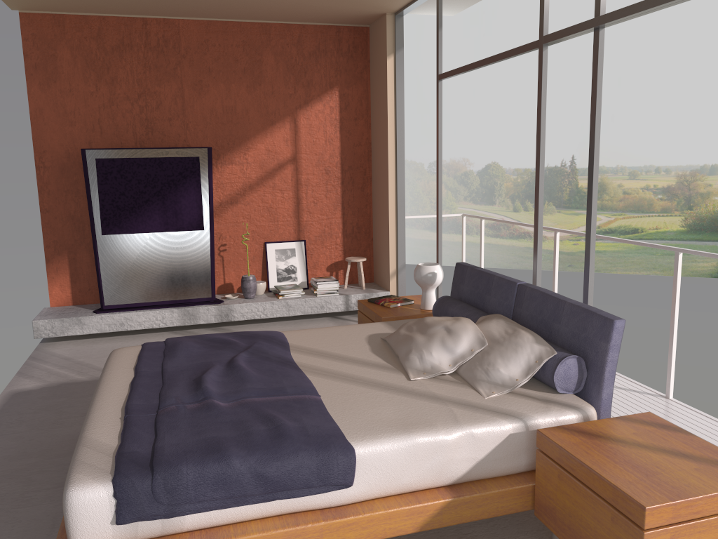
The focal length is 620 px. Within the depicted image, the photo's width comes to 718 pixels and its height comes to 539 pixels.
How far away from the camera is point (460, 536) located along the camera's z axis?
2.79 m

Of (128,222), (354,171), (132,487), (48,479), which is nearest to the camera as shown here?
(132,487)

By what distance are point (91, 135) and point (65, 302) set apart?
5.67 feet

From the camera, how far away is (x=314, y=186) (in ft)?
22.9

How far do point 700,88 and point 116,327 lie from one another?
2017cm

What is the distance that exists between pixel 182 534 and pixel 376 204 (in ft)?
16.8

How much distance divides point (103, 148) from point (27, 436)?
3.01 meters

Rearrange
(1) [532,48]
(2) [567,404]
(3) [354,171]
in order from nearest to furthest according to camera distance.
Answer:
(2) [567,404]
(1) [532,48]
(3) [354,171]

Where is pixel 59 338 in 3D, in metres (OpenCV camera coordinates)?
(-2.99, 0.69, 6.21)

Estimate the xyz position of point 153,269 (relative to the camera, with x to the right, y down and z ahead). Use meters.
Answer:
(-2.04, 0.00, 6.17)

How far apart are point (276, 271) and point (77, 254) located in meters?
2.05

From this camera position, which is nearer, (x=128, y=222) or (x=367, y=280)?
(x=128, y=222)

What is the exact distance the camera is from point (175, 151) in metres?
6.13

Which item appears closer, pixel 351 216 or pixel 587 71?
pixel 351 216

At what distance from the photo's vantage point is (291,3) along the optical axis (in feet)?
19.2

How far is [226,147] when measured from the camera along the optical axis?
21.8 ft

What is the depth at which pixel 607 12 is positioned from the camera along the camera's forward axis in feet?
67.4

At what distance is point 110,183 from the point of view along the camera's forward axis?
5987 mm

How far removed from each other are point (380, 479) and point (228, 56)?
17.2ft

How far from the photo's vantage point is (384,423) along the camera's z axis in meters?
2.65

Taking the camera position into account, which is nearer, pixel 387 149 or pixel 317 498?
pixel 317 498

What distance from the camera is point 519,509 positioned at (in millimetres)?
2643

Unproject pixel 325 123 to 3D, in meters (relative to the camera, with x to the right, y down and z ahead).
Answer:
(-0.37, -1.62, 6.90)
